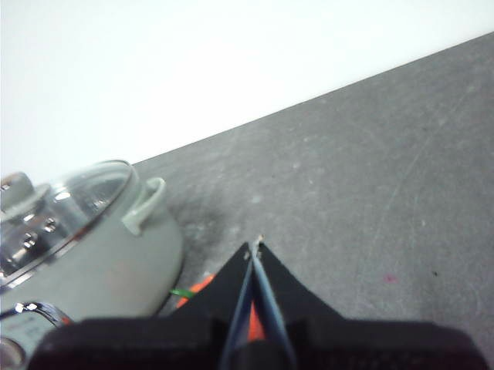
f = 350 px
1. Right or left: which way to slide the gripper toward the pot @ (93,247)?
Left
2. how far ahead along the gripper direction is the pot @ (93,247)
6.6 inches
